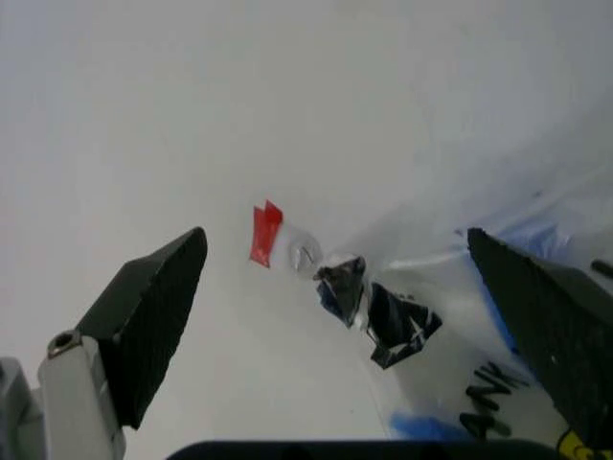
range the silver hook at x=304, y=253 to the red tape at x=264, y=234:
48 mm
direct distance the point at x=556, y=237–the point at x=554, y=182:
30 mm
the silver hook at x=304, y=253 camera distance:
327 mm
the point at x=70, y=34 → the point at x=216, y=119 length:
227 mm
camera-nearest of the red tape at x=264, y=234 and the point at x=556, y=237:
the point at x=556, y=237
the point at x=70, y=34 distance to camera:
379 mm
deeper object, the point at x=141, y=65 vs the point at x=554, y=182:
the point at x=141, y=65
